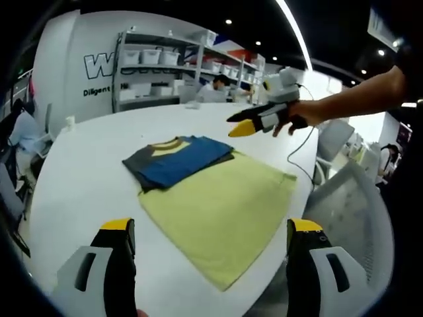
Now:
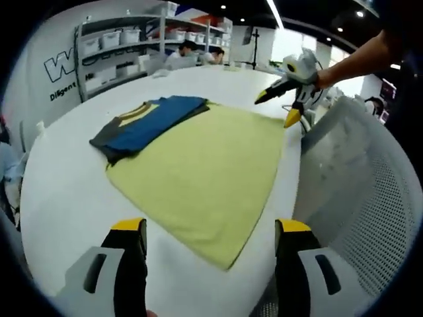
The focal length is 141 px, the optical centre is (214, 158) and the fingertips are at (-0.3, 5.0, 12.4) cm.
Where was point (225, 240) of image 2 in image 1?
[227, 270]
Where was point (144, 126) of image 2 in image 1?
[175, 163]
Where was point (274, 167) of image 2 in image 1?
[280, 218]
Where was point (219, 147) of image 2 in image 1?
[237, 197]
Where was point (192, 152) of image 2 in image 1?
[214, 198]
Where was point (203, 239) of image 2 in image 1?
[211, 266]
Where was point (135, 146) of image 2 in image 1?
[166, 181]
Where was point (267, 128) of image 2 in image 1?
[280, 183]
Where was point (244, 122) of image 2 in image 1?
[263, 176]
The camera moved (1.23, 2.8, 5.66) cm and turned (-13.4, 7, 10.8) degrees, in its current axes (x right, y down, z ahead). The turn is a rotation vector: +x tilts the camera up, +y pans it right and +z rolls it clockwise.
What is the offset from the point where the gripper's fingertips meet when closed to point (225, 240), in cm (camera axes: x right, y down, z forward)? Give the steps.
Match in image 1: (227, 270)
Lens distortion: too large to triangulate
Estimated depth ≈ 13.5 cm
Right of the camera ≈ 1.2 cm
Down from the camera ≈ 9.1 cm
Offset = (right, down, depth) − fingertips = (1.2, 9.1, 13.5) − (-0.3, 5.0, 12.4) = (1.5, 4.1, 1.1) cm
Is that point where the fingertips would close? no
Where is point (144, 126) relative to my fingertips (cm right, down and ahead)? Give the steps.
Match in image 1: (175, 163)
Lens distortion: too large to triangulate
Estimated depth ≈ 29.2 cm
Right of the camera ≈ -16.2 cm
Down from the camera ≈ -7.3 cm
Offset = (right, down, depth) − fingertips = (-16.2, -7.3, 29.2) − (-0.3, 5.0, 12.4) = (-15.9, -12.3, 16.8) cm
Is that point where the fingertips would close? no
